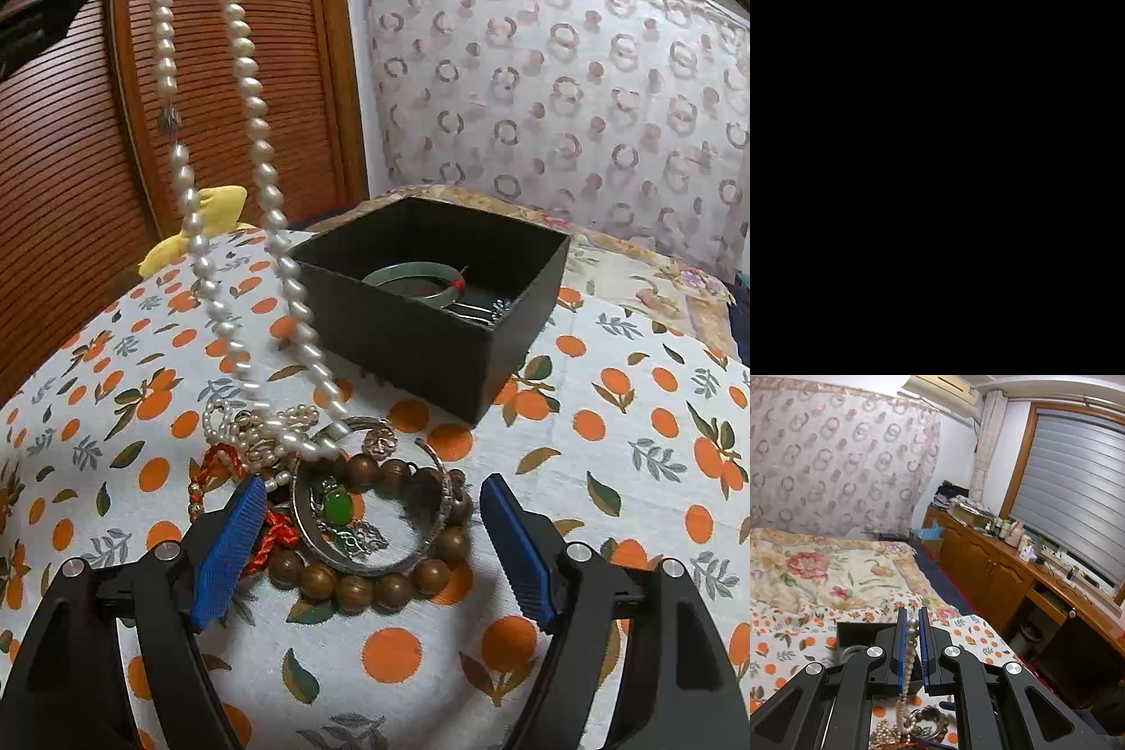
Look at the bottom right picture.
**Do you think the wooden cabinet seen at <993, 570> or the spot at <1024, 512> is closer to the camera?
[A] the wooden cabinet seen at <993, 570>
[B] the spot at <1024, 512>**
A

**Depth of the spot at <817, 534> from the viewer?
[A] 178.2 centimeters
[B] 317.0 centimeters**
A

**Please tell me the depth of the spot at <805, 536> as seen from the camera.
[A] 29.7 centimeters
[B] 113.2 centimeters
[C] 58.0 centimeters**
B

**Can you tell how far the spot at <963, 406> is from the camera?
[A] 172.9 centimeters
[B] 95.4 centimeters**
A

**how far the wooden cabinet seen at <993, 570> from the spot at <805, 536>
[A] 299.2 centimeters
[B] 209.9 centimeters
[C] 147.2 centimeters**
C

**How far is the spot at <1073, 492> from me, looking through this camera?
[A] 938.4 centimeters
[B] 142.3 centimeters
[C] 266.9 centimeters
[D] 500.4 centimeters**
B

